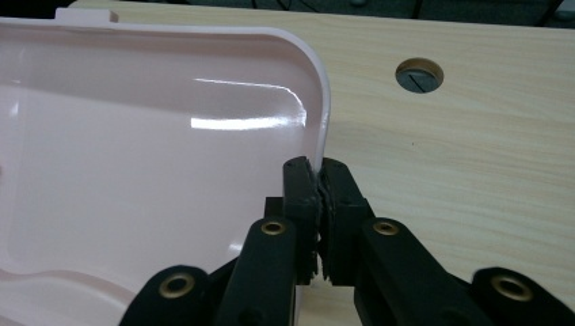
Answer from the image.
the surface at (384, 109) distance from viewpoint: 308 millimetres
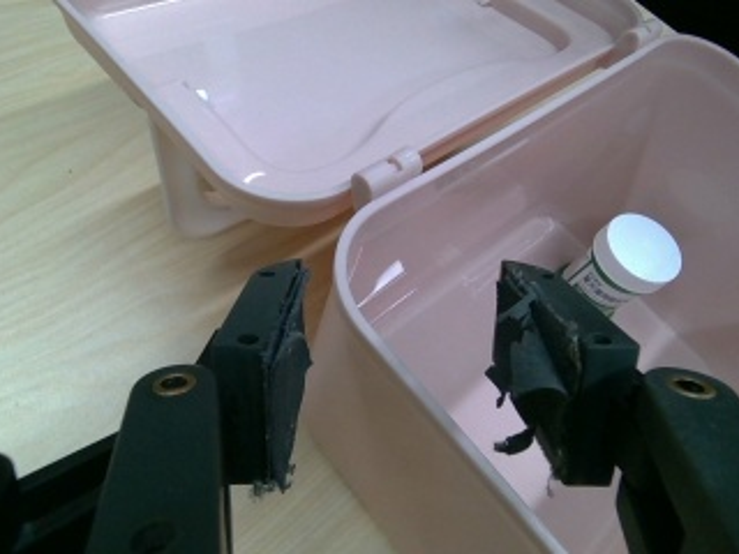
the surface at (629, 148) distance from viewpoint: 259 millimetres
